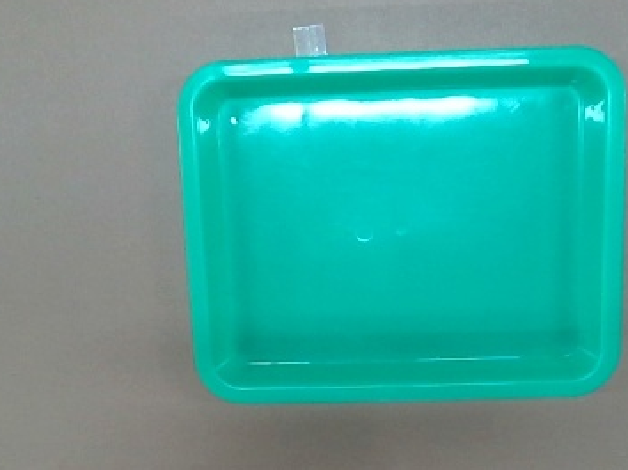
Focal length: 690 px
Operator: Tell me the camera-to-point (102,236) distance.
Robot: 57.0 centimetres
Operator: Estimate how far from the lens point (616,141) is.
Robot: 50.0 centimetres
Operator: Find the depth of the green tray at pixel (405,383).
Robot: 53.1 centimetres
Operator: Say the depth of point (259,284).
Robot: 56.1 centimetres
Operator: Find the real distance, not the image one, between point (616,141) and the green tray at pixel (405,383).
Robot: 24.2 centimetres
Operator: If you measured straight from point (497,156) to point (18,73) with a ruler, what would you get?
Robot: 38.4 centimetres
